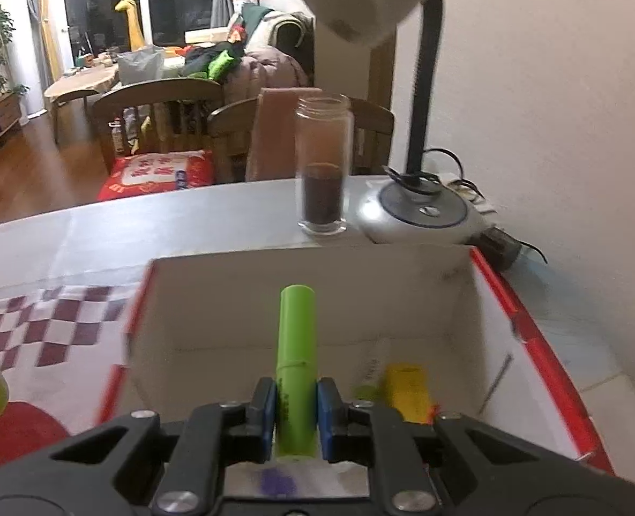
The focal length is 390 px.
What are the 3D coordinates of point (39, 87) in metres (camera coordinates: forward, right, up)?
(3.401, -3.046, 2.008)

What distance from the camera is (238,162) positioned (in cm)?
100.2

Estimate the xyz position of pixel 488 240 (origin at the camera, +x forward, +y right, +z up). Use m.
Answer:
(0.444, 0.201, 0.023)

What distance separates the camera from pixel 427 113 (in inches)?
19.46

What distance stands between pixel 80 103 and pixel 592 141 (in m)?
4.376

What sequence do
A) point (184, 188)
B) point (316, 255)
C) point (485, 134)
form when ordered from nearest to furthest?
point (316, 255), point (485, 134), point (184, 188)

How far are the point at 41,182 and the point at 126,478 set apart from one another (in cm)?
292.7

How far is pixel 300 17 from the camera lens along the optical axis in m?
1.750

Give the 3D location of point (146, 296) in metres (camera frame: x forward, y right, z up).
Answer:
(0.279, -0.127, -0.027)

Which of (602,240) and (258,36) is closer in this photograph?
(602,240)

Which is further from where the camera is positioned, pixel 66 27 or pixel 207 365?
pixel 66 27

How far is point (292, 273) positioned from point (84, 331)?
243mm

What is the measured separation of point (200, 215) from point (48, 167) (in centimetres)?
269.0

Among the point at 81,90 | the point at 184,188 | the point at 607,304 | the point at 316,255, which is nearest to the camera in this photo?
the point at 316,255

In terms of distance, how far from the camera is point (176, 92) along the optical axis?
3.773 ft

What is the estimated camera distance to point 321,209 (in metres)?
0.495

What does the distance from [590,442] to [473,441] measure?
16.4cm

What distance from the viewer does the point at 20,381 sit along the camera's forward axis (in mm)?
310

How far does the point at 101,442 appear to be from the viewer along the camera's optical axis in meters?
0.070

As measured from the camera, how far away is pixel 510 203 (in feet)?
2.104

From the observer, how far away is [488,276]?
0.989ft

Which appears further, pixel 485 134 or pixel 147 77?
pixel 147 77

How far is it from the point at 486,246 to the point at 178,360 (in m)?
0.356
